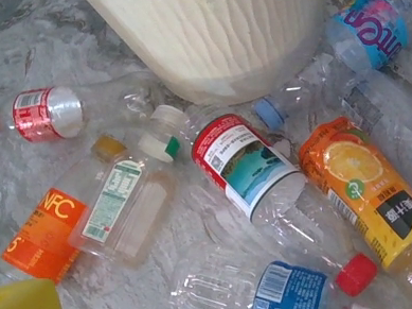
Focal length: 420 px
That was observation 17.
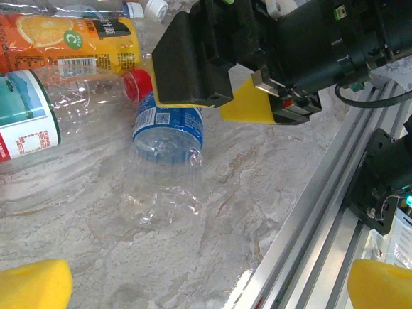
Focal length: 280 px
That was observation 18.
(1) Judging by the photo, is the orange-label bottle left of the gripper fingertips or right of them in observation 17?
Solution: right
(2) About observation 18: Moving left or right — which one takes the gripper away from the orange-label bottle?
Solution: right
